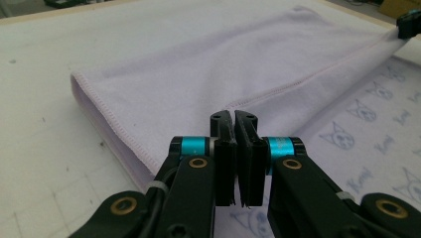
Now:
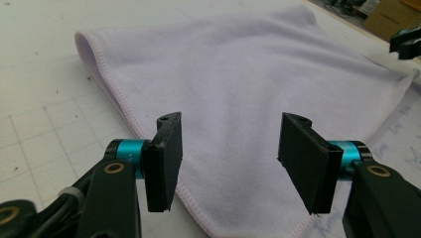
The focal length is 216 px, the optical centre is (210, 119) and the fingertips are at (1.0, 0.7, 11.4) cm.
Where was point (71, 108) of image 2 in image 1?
[85, 190]
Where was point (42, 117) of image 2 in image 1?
[52, 209]
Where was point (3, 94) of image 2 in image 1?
[8, 182]
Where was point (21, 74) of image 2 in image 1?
[27, 151]
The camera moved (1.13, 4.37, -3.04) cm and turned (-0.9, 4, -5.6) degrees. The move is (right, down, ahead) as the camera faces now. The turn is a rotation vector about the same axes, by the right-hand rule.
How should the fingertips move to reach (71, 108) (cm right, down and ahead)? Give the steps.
In image 1: (85, 190)
Lens distortion: small
Without the rotation = (85, 190) rotated by (0.9, -4, 5.6) degrees = (58, 176)
Shift in y = 176 - 108 = 68 px
Pixels from centre = 176 - 119 = 57 px
Depth = (focal length · move down - pixels from centre · move ahead) / shift = (216 · 4.37 - 57 · (-3.04)) / 68 = (943.92 - (-173.28)) / 68 = 1117.2 / 68 = 16.4 cm
Right of the camera = (x - centre x) · depth / focal length = (71 - 210) · 16.4 / 216 = -10.6 cm
Down from the camera = (y - centre y) · depth / focal length = (108 - 119) · 16.4 / 216 = -0.8 cm
From the fingertips = (right, down, depth) - fingertips = (-10.6, -0.8, 16.4) - (1.0, 0.7, 11.4) = (-11.6, -1.5, 5.0) cm
If I closed now, would that point be between the fingertips? no
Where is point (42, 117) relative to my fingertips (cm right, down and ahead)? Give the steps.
In image 1: (52, 209)
Lens distortion: small
Without the rotation = (52, 209) rotated by (0.9, -4, 5.6) degrees = (20, 193)
Shift in y = 193 - 117 = 76 px
Pixels from centre = 193 - 119 = 74 px
Depth = (focal length · move down - pixels from centre · move ahead) / shift = (216 · 4.37 - 74 · (-3.04)) / 76 = (943.92 - (-224.96)) / 76 = 1168.88 / 76 = 15.4 cm
Right of the camera = (x - centre x) · depth / focal length = (42 - 210) · 15.4 / 216 = -12.0 cm
Down from the camera = (y - centre y) · depth / focal length = (117 - 119) · 15.4 / 216 = -0.1 cm
From the fingertips = (right, down, depth) - fingertips = (-12.0, -0.1, 15.4) - (1.0, 0.7, 11.4) = (-13.0, -0.8, 4.0) cm
If I closed now, would that point be between the fingertips? no
